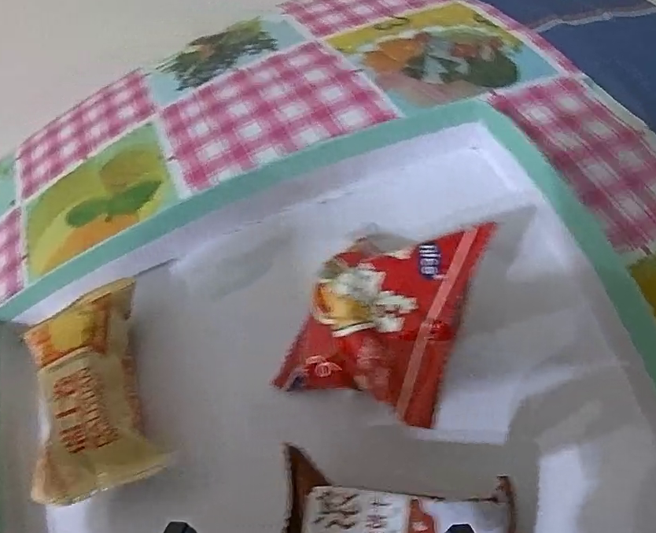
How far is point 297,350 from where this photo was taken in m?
0.192

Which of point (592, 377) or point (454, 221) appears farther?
point (454, 221)

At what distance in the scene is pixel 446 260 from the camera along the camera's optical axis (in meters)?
0.156

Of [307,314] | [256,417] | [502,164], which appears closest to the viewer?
[256,417]

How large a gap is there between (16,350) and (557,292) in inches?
11.10

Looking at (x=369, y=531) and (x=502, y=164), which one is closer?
(x=369, y=531)

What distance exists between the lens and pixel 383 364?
14.4cm

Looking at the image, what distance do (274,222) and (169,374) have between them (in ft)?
0.296

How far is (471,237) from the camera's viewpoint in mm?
156

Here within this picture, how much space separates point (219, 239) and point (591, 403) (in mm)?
188

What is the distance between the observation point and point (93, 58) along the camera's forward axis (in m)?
0.353

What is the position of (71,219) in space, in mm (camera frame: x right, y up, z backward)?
(-167, 40, -289)

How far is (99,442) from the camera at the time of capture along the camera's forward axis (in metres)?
0.161

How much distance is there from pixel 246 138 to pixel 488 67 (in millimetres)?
159

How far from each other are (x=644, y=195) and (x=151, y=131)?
11.94 inches

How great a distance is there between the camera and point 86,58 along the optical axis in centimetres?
35.0

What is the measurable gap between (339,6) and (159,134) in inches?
7.16

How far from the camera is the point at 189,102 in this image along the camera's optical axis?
322mm

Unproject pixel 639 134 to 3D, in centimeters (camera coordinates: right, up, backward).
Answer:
(18.0, 9.2, -23.8)

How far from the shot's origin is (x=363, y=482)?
0.163 metres

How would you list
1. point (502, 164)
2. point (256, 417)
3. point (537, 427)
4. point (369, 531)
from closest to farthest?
point (369, 531) < point (537, 427) < point (256, 417) < point (502, 164)

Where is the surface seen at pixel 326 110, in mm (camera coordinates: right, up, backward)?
(0, 96, -284)
